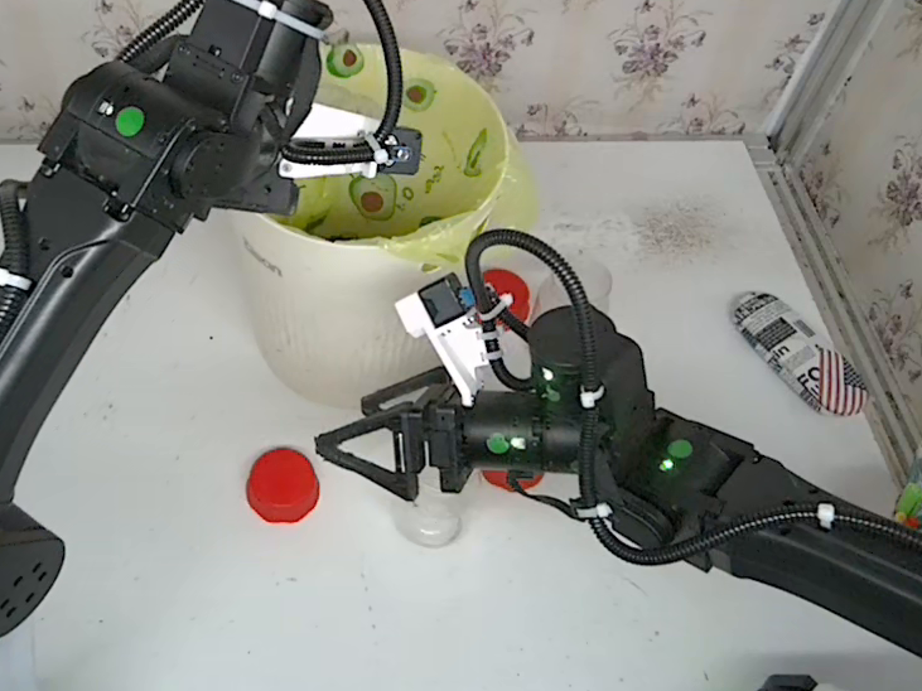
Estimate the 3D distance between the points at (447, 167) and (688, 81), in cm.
48.4
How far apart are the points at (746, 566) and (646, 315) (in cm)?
55.3
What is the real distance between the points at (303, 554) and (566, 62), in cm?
69.8
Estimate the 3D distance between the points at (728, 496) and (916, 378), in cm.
64.7
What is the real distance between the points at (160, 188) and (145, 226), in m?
0.021
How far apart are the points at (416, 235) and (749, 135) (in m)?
0.756
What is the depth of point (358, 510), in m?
0.914
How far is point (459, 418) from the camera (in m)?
0.652
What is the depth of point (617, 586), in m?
0.865
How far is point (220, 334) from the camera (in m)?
1.035
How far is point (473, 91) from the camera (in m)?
0.872
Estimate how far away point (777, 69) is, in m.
1.212
